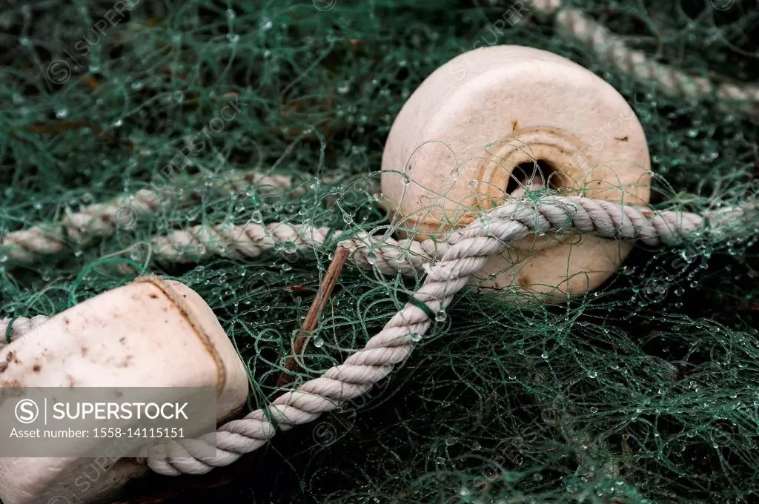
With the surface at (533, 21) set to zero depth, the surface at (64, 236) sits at -7.1 cm.
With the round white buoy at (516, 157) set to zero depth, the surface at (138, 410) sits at -6.1 cm.
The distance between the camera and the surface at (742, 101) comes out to 48.2 cm.
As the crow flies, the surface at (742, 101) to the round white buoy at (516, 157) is 14.7 cm.
